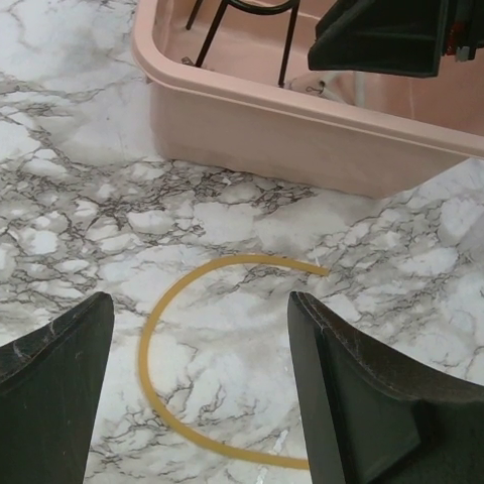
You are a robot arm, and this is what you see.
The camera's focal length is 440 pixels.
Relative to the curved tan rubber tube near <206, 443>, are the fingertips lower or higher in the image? higher
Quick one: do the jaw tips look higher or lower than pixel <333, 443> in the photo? higher
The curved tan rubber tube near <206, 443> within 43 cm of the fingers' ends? yes
